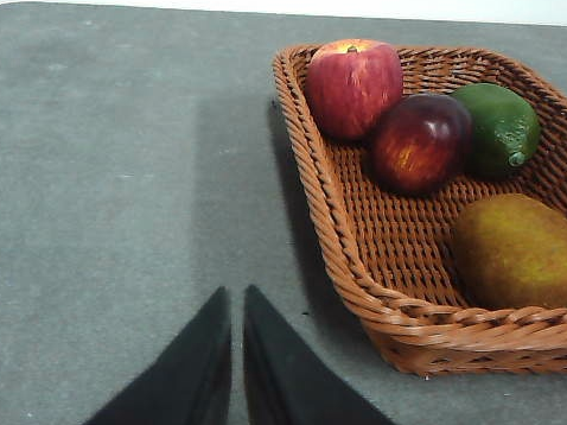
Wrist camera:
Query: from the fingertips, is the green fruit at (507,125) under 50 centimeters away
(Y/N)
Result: Y
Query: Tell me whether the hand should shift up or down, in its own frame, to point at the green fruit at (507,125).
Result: down
